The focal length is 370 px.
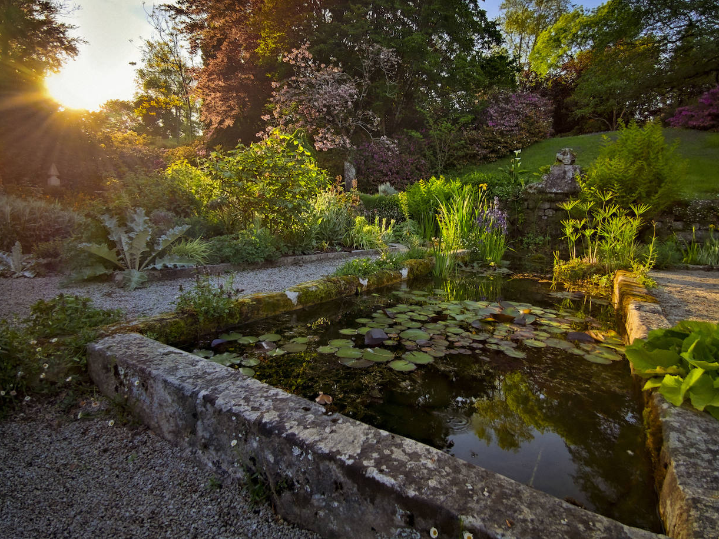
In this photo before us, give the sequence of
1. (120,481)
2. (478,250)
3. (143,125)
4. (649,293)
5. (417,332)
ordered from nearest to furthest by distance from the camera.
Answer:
(120,481) → (417,332) → (649,293) → (478,250) → (143,125)

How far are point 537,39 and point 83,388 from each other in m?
28.7

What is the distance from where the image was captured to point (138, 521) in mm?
1076

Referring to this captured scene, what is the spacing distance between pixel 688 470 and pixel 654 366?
60 cm

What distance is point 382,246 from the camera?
18.1 ft

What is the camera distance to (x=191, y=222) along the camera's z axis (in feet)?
15.7

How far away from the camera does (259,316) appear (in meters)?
2.73

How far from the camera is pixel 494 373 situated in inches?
78.4

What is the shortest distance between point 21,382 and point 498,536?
192 cm

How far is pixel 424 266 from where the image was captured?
15.3ft

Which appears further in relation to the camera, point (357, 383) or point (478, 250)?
point (478, 250)

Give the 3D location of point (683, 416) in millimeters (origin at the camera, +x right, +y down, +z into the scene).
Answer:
(1058, 481, 1173)

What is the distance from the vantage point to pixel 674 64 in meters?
11.9

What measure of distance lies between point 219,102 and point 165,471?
45.7 ft

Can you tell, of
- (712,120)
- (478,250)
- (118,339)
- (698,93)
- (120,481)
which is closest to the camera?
(120,481)

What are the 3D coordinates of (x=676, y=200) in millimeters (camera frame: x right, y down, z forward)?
(5369, -1160, 6080)

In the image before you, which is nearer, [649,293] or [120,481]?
[120,481]

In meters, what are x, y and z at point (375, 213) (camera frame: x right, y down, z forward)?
(0.41, -1.39, 9.17)

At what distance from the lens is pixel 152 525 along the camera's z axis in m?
1.06

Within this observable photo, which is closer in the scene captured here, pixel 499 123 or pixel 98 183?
pixel 98 183

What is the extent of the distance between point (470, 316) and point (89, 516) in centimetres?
239

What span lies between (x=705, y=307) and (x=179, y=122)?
105 feet

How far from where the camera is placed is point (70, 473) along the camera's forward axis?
126cm
